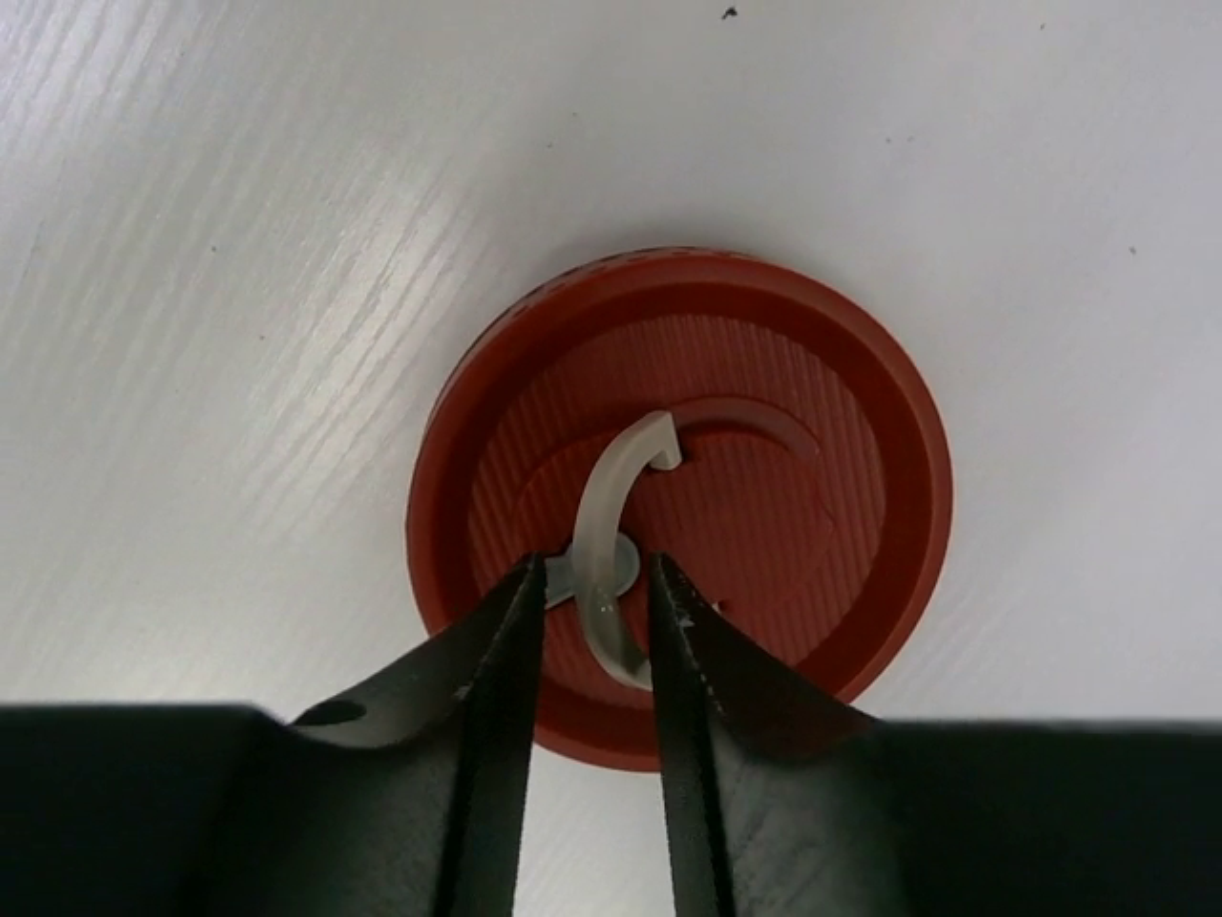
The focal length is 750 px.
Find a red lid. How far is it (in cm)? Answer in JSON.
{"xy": [804, 507], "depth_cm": 15.8}
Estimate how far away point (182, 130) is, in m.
0.138
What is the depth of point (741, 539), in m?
0.158
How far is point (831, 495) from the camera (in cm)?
15.9
